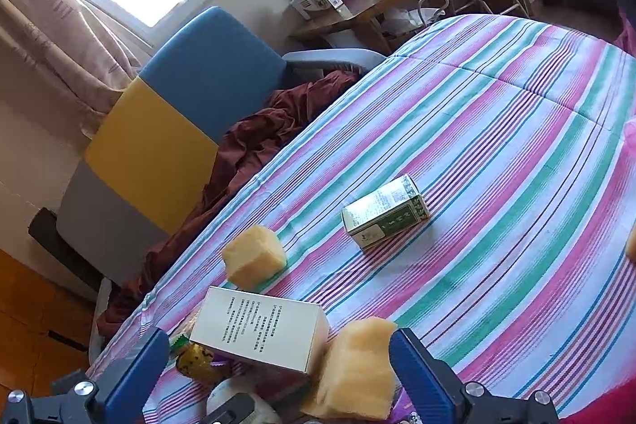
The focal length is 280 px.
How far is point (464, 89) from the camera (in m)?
0.234
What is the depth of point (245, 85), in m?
0.791
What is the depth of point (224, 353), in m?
0.195
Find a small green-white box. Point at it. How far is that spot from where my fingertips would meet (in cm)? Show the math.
Where the fingertips would meet: at (280, 325), depth ≈ 12.9 cm
Small green-white box: at (396, 207), depth ≈ 20.2 cm
Ahead = object depth - fingertip depth = 20.2 - 12.9 = 7.3 cm
Right of the fingertips ≈ 9.2 cm
Down from the fingertips ≈ -6.9 cm
Straight-line distance = sqrt(ahead^2 + right^2 + down^2) = sqrt(7.3^2 + 9.2^2 + (-6.9)^2) = 13.6 cm
